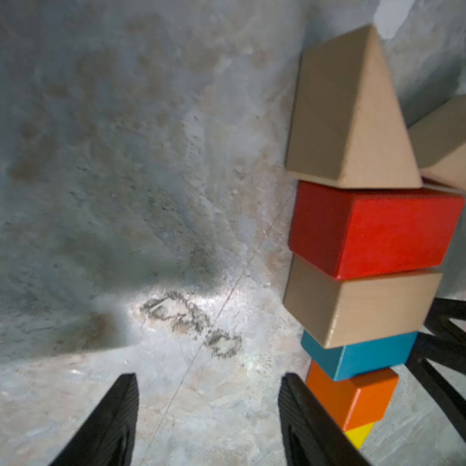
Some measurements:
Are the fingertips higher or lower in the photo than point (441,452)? higher
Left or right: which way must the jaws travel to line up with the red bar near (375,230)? right
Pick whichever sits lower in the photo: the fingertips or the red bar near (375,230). the fingertips
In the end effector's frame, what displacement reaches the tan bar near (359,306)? 2.4 inches to the right / 0.7 inches up / 0.7 inches forward
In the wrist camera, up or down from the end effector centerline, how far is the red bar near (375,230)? 1.9 inches up
